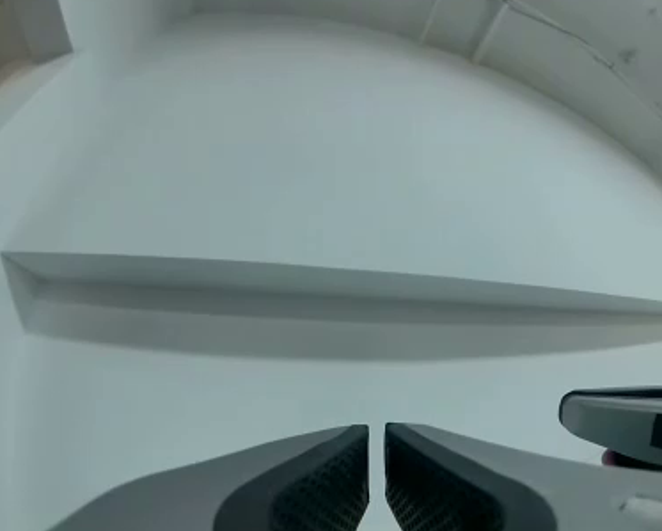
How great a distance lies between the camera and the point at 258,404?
50.0 cm

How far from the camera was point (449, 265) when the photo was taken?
0.529 m

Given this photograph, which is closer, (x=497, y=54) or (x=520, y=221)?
(x=520, y=221)

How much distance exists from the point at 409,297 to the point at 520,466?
57.0 cm

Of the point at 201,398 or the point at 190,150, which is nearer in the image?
the point at 201,398

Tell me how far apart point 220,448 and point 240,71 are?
1068mm

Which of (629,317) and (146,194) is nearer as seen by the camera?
(146,194)

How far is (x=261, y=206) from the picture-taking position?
0.543m

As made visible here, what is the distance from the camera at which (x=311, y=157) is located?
63.1 centimetres

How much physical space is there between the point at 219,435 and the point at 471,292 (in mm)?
629

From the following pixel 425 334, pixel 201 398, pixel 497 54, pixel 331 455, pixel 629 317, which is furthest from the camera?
pixel 497 54

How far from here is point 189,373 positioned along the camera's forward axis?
20.23 inches

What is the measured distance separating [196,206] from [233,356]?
311 mm

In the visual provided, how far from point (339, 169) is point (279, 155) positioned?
0.478 feet

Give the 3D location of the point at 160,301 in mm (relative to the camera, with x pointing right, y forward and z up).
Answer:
(-391, 578, -75)

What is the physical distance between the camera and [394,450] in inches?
3.30

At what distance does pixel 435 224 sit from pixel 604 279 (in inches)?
25.13

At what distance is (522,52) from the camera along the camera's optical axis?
122.6cm

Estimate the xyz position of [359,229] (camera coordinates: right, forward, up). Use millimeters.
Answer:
(56, 542, 73)

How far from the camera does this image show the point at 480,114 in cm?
91.4

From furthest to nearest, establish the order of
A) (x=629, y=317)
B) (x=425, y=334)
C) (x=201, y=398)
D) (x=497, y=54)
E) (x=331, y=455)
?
(x=497, y=54) → (x=629, y=317) → (x=425, y=334) → (x=201, y=398) → (x=331, y=455)

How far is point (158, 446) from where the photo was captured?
439 mm

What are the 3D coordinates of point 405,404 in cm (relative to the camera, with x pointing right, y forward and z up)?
(15.5, 52.0, -30.1)
